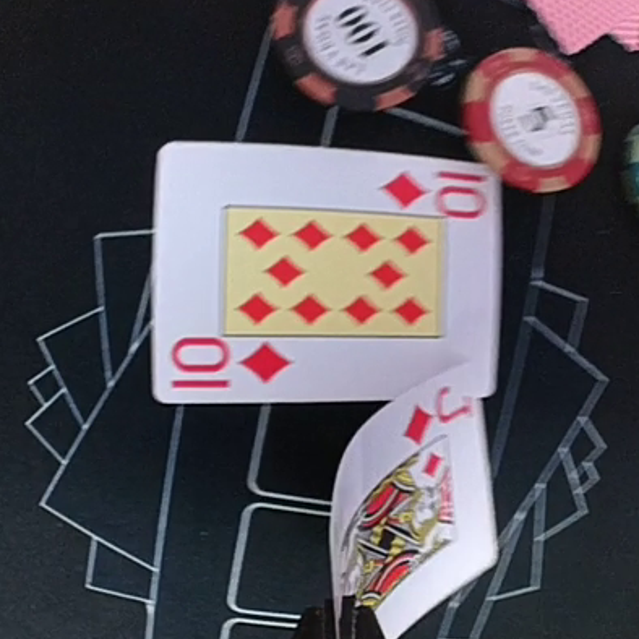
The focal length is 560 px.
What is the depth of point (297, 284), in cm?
13.4
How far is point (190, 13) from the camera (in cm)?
12.1
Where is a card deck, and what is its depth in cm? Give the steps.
Position in the image: (323, 273)
Opposite edges: (154, 273), (500, 273)
Apparent size = 500 − 154 = 346 px
Actual size ≈ 8.9 cm
Distance from the camera = focal length × actual size / apparent size = 560 × 8.9 / 346 = 14.4 cm
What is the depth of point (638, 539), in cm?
16.6
